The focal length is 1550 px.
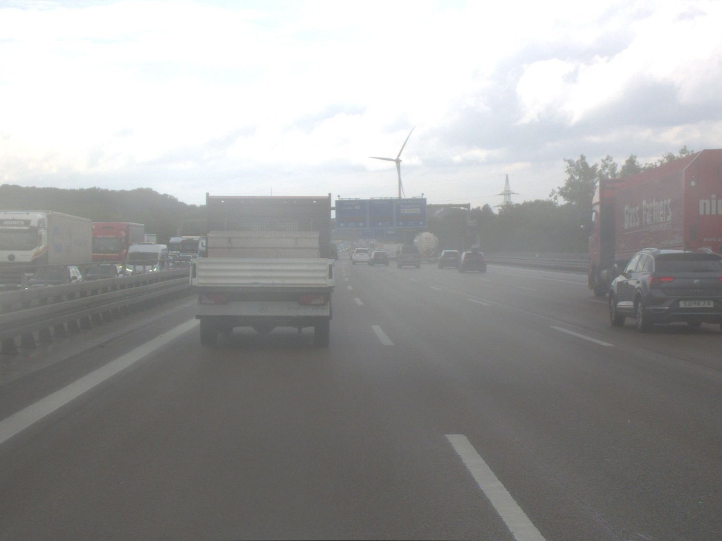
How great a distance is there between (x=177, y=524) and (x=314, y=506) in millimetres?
922

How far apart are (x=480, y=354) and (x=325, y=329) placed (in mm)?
2159

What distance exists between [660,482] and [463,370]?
28.5 feet

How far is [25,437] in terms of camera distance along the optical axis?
1190 centimetres

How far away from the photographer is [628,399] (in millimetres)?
15138

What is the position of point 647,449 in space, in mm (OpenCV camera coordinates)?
(2089, 1295, 11306)

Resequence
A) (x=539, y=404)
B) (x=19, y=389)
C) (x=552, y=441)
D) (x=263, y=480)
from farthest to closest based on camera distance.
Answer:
(x=19, y=389), (x=539, y=404), (x=552, y=441), (x=263, y=480)

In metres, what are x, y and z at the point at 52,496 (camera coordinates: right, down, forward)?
(-1.81, 1.32, 9.06)

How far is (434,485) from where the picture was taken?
9.56 m

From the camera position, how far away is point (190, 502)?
8.92 metres

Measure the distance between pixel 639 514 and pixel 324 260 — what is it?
12349 mm

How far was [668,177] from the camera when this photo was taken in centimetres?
4204

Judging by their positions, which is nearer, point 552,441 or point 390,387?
point 552,441

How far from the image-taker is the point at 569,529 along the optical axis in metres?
8.19

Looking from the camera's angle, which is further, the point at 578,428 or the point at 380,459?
the point at 578,428

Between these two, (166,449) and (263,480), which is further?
(166,449)

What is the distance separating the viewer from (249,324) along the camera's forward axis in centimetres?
2113

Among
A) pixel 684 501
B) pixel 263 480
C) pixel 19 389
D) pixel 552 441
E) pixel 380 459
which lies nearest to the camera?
pixel 684 501

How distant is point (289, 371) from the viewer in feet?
60.1

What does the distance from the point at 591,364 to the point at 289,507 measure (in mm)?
11173

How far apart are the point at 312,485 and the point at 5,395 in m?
6.37

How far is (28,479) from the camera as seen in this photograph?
379 inches

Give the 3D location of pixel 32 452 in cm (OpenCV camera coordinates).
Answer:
(-234, 129, 1100)
